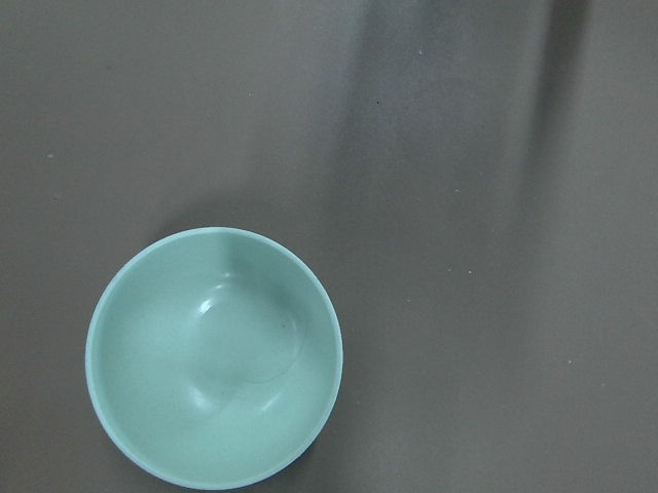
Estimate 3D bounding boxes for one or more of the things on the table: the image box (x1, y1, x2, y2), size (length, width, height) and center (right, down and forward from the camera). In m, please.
1. light green bowl: [85, 228, 342, 489]; [0.131, 0.130, 0.052]; [-0.061, 0.060, 0.275] m

